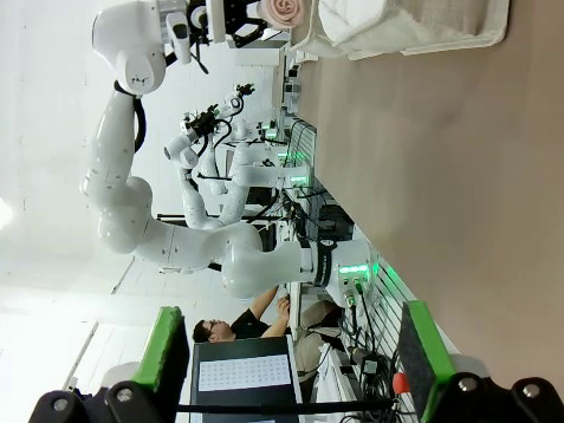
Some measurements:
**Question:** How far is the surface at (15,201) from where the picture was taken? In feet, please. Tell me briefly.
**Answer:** Around 14.7 ft.

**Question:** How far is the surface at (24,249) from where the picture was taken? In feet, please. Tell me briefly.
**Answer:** Around 15.2 ft.

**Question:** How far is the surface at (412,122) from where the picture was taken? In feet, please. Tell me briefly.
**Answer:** Around 1.9 ft.

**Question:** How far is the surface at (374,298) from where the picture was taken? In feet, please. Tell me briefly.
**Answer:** Around 3.5 ft.

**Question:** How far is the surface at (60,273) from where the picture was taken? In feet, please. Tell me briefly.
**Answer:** Around 15.0 ft.

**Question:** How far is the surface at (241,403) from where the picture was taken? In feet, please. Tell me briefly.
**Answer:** Around 4.2 ft.

